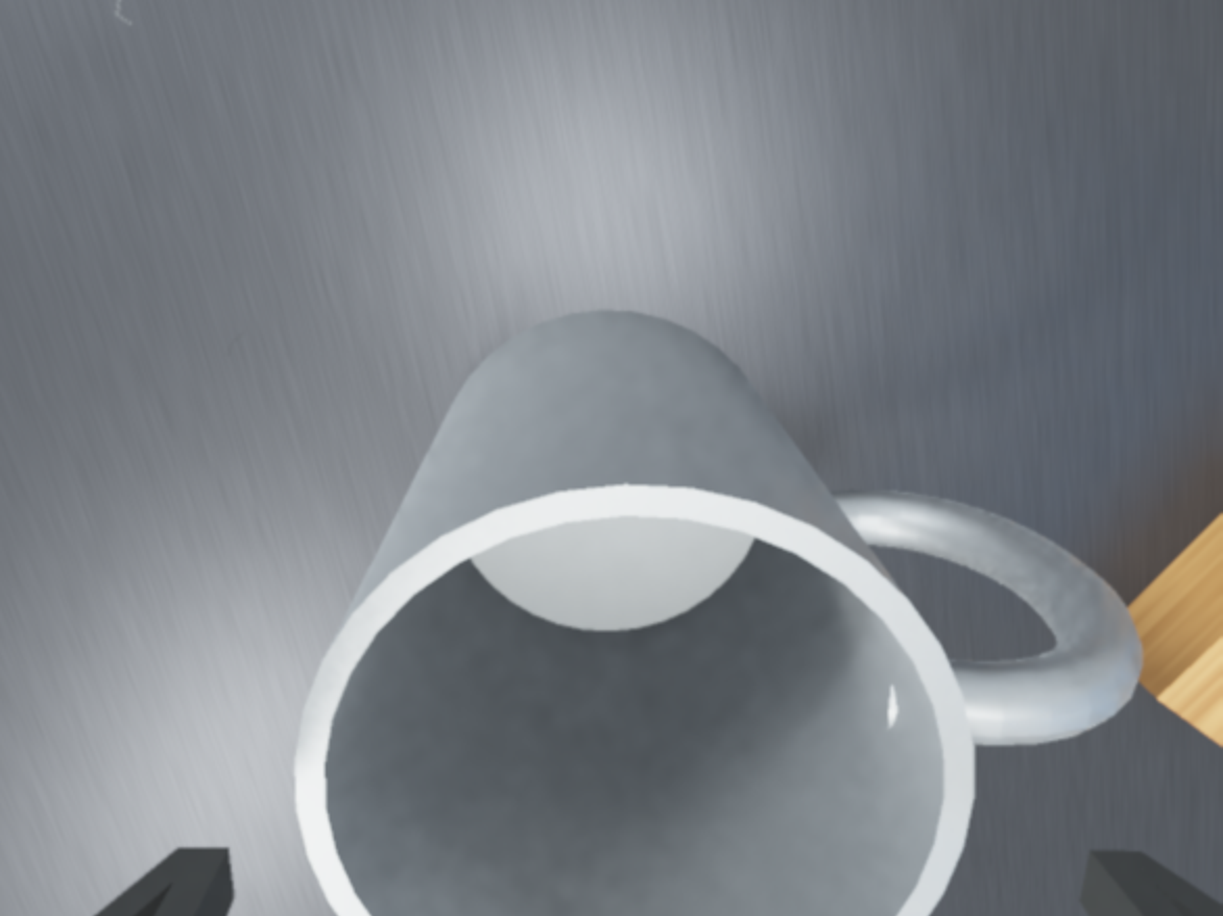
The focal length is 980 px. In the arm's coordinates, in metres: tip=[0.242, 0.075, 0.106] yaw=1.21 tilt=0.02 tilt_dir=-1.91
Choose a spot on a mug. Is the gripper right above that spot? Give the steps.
Mug: at (664, 683)
Going straight down, the gripper lands at: (617, 494)
Error right in the picture ~ 0.009 m
Error up in the picture ~ -0.029 m
Picture right, in the arm's axes = (cos(yaw), sin(yaw)) = (cos(1.21), sin(1.21)) = (0.353, 0.936)
Picture up, in the arm's axes = (-sin(yaw), cos(yaw)) = (-0.936, 0.353)
Move = error right * picture right + error up * picture up = 0.009 * (0.353, 0.936) + (-0.029) * (-0.936, 0.353) = (0.030, -0.002) m
Target = tip + move = (0.242, 0.075) + (0.030, -0.002) = (0.272, 0.073) m
Length of the move = sqrt(0.030**2 + (-0.002)**2) = 0.030 m
Lined up (within 0.02 m)? 0.030 >= 0.02, so no
